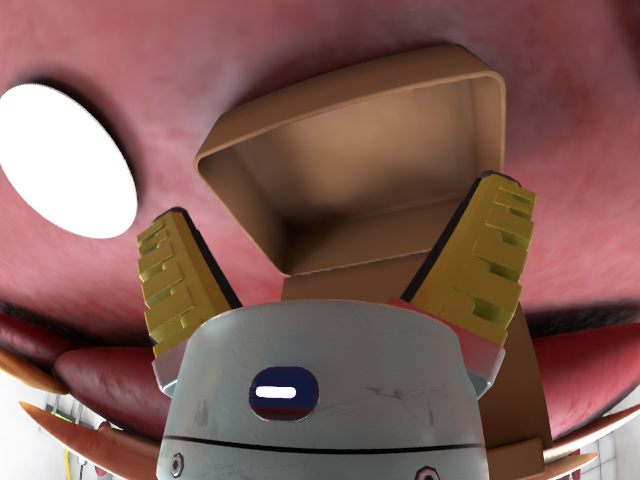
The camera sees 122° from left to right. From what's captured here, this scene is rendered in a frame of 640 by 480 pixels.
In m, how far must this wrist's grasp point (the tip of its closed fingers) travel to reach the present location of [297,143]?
0.089

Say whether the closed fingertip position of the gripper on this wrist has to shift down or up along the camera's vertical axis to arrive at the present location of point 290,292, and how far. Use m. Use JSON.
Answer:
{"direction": "down", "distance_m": 0.048}

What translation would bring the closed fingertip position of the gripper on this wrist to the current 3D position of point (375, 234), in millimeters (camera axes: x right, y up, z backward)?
(37, -5, -102)

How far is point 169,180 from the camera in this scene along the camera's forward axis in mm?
218

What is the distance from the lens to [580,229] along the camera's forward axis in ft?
0.790

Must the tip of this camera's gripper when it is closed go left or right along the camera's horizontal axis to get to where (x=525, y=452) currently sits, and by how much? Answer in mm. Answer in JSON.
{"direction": "right", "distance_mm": 83}

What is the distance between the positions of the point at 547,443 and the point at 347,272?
0.168 metres

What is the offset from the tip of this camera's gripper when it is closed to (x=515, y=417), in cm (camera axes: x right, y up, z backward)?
(9.3, -9.7, 0.9)

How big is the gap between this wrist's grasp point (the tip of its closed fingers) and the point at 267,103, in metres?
0.078

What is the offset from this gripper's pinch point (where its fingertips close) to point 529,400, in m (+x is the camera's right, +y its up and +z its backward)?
(0.102, -0.090, 0.007)

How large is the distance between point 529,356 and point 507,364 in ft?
0.045

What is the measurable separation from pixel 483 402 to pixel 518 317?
53mm

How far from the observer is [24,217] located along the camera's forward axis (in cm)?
25.5

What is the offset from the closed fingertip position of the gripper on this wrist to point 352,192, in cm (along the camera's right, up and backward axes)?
(2.0, 2.6, -10.1)

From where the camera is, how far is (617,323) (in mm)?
510

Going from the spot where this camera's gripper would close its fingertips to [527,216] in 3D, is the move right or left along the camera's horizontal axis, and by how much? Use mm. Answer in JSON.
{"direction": "right", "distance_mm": 60}

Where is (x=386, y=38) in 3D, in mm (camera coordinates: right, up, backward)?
(36, 109, -134)

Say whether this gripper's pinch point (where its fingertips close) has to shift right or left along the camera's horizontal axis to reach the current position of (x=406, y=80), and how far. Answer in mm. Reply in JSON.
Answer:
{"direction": "right", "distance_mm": 33}

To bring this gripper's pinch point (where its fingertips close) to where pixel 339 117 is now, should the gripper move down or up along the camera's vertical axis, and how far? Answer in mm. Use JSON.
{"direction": "up", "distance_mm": 65}

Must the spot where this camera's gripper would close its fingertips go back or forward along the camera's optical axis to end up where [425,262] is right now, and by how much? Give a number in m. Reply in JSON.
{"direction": "back", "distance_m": 0.044}
